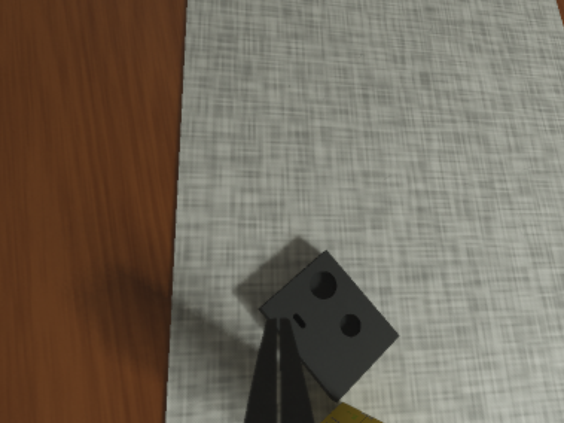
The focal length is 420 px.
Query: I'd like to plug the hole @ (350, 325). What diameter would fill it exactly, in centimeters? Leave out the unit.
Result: 1.7
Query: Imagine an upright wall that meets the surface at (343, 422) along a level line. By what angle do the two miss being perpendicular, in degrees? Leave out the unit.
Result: 90
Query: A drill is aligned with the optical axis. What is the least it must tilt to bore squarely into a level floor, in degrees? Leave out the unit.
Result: 18
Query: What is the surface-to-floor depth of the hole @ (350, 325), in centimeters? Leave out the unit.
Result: 0.8
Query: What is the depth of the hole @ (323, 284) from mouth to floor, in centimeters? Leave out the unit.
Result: 0.8
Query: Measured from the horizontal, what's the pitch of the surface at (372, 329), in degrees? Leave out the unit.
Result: 0
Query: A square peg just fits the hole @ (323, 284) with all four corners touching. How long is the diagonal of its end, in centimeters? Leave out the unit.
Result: 2.2
